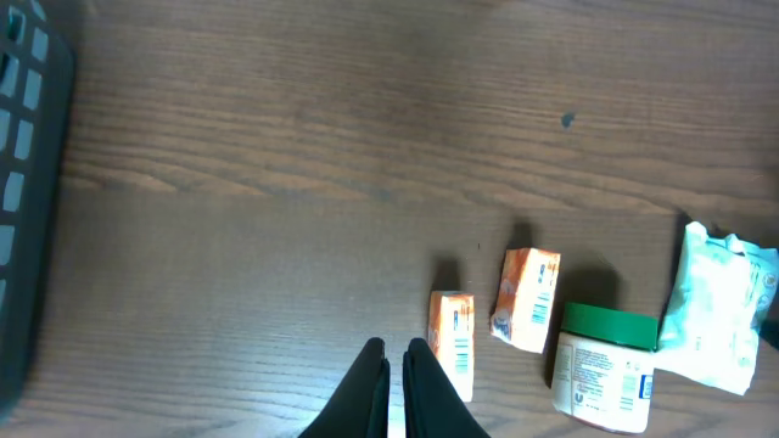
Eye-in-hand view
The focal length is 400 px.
check: width of the orange box located at (531, 265) < 3 centimetres? (yes/no)
No
Before I go further, how long is the orange box located at (531, 265)?
7.2 centimetres
What is the depth value of the jar?
27.9 centimetres
How far is the orange box located at (531, 265) to the jar located at (604, 366)?
8.6 centimetres
